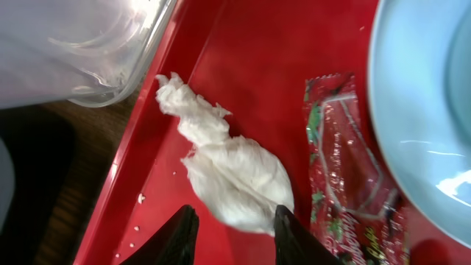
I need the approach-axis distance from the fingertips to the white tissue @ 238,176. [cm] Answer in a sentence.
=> Along where the gripper points, the separation between its tips and the white tissue @ 238,176 is 2.1cm.
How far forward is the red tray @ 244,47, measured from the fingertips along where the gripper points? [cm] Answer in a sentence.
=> Along where the gripper points, the separation between its tips and the red tray @ 244,47 is 5.2cm.
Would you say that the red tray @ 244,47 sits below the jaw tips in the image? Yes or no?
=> No.
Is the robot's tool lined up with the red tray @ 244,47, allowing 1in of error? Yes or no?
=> no
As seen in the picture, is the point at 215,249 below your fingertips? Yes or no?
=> Yes.
